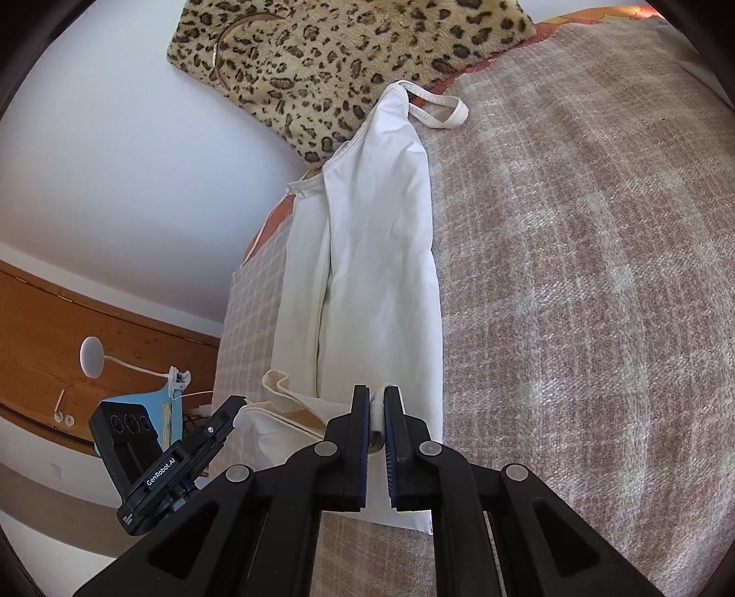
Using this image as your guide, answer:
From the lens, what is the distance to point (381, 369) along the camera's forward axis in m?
0.16

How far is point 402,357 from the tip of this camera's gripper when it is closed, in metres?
0.03

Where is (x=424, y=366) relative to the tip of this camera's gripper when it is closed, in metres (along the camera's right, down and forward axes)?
(0.025, -0.012, 0.009)

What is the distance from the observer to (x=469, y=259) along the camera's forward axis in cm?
14.2

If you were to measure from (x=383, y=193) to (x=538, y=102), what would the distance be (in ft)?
0.45

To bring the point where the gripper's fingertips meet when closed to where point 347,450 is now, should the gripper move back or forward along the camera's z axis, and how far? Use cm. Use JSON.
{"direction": "back", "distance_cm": 4.7}

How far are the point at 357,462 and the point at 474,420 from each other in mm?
64

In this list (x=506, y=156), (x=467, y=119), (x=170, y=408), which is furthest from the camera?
(x=170, y=408)

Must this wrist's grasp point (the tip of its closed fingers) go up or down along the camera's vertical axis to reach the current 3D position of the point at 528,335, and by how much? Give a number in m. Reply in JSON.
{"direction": "up", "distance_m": 0.028}

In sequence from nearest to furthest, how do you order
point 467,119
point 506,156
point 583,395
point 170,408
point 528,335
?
point 583,395, point 528,335, point 506,156, point 467,119, point 170,408

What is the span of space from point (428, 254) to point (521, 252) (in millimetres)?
53

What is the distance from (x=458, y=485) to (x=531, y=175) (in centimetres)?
14.8

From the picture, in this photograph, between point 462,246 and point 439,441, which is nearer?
point 439,441

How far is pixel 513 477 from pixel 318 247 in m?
0.24

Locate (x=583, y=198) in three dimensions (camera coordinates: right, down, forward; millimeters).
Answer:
(99, -56, 98)

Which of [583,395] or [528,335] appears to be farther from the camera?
[528,335]

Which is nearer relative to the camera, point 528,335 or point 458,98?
point 528,335

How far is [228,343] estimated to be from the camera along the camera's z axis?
0.49 m

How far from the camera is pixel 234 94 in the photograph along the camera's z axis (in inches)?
10.87

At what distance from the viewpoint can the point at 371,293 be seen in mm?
183

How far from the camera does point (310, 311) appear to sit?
0.764ft

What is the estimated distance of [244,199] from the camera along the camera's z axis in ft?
1.94

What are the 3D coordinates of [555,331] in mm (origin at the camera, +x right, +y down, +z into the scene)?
(75, 6, 99)

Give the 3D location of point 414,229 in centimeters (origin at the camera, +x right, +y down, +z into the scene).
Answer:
(2.6, -5.2, 16.3)

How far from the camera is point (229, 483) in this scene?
61 mm

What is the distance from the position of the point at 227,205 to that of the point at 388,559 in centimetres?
74.4

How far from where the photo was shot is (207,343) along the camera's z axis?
60.93 inches
